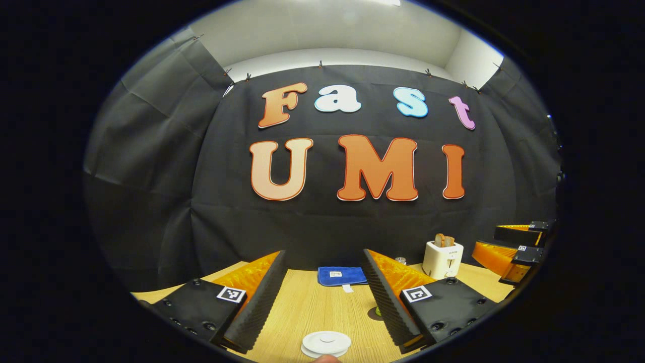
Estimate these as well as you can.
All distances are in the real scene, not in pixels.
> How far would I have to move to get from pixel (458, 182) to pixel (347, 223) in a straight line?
about 62.2 cm
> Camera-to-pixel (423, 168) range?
about 64.6 cm
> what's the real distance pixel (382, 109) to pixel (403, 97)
about 20.1 cm
